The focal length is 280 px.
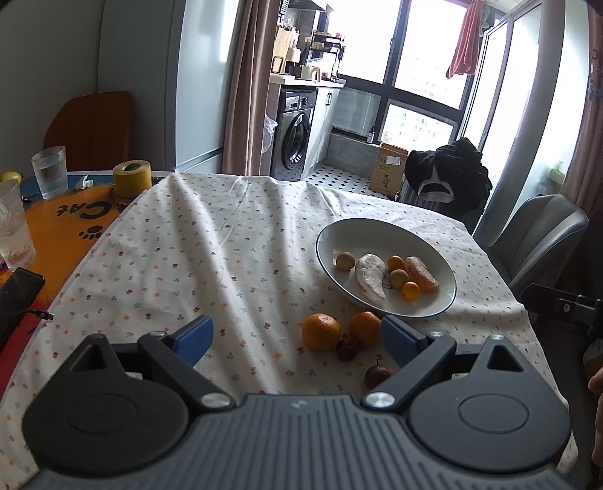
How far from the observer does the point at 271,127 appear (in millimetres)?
1490

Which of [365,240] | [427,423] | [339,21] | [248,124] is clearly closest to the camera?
[427,423]

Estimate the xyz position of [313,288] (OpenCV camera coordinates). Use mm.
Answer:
(21, 48, 357)

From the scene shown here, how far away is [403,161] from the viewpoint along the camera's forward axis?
7.631 ft

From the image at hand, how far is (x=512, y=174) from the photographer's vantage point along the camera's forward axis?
3.369 ft

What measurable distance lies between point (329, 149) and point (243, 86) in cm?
191.8

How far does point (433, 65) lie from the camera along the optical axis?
2042 mm

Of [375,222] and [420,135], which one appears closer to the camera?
[375,222]

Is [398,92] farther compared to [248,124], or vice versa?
[398,92]

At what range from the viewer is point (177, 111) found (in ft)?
2.806

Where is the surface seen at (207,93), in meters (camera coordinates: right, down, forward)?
(-0.363, -0.636, 0.958)

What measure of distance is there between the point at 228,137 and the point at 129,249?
39.48 inches

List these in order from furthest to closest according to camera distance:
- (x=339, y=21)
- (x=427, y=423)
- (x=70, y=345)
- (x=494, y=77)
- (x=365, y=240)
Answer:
(x=339, y=21), (x=494, y=77), (x=365, y=240), (x=70, y=345), (x=427, y=423)

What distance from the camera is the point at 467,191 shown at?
1.111 m

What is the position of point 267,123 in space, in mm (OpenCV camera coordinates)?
(-165, -717, 1449)

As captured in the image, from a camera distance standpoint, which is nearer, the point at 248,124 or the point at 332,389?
the point at 332,389

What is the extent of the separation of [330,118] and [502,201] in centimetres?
194.8

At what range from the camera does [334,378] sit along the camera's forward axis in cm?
25.9

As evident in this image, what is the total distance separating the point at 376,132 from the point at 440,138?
0.686 meters

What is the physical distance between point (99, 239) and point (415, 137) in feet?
9.673

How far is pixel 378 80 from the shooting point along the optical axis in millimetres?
2397

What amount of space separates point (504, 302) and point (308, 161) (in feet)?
7.376

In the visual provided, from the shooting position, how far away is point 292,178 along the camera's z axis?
2167 millimetres
